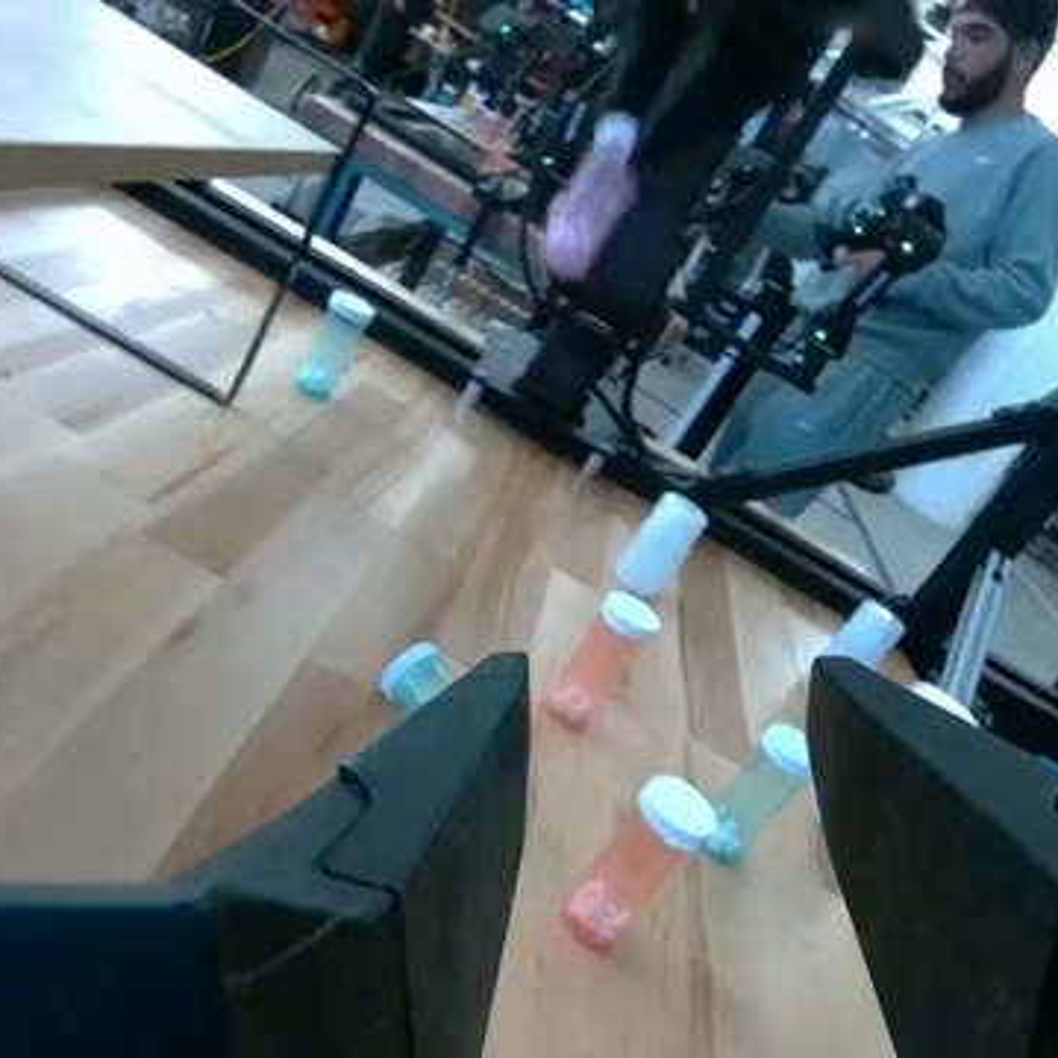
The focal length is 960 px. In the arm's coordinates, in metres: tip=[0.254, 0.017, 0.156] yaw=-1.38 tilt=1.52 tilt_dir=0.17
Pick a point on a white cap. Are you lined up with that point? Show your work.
White cap: at (683, 818)
Spot straight below the gripper: below the image
Gap right in the image ≈ 0.087 m
Gap up in the image ≈ 0.155 m
Image right, in the arm's axes = (cos(yaw), sin(yaw)) = (cos(-1.38), sin(-1.38)) = (0.190, -0.982)
Image up, in the arm's axes = (-sin(yaw), cos(yaw)) = (0.982, 0.190)
Move = gap right * image right + gap up * image up = 0.087 * (0.190, -0.982) + 0.155 * (0.982, 0.190) = (0.169, -0.056) m
Target = tip + move = (0.254, 0.017) + (0.169, -0.056) = (0.423, -0.039) m
Length of the move = sqrt(0.169^2 + (-0.056)^2) = 0.178 m
Lined up (within 0.02 m)? 0.178 >= 0.02, so no
